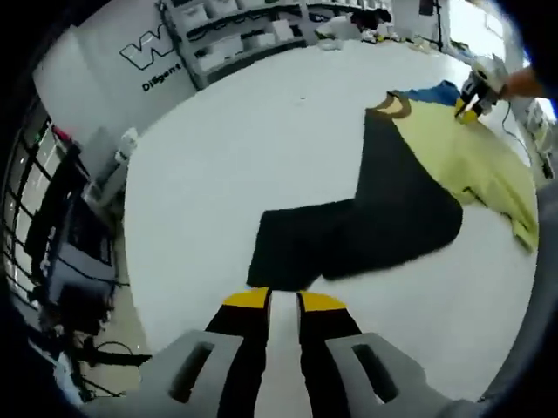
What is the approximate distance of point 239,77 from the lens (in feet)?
2.042

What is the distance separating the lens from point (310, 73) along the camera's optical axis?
0.459 meters

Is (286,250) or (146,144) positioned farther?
(146,144)

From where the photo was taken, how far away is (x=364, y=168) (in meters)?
0.219

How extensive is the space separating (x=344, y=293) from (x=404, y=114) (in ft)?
1.073

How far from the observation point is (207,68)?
134.9 cm

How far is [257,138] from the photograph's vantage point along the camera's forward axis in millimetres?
312

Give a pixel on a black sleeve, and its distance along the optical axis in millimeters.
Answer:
(349, 234), 182 millimeters

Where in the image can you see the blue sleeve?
(432,91)

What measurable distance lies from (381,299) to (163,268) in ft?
0.904

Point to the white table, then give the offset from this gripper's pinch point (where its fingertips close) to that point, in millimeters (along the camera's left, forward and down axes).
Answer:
(218, 165), offset (107, 174, -123)

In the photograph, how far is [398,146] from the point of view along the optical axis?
0.224 meters

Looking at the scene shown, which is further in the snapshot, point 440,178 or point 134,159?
point 134,159

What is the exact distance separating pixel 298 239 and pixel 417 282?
13.5 centimetres

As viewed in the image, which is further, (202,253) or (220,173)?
(220,173)

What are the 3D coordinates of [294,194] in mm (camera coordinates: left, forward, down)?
(-14, 227, -17)

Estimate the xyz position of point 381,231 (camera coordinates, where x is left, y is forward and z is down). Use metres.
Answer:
(-0.103, 0.172, 0.023)

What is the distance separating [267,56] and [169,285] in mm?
2827

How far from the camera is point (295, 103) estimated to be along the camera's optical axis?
14.03 inches

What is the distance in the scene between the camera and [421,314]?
118 millimetres
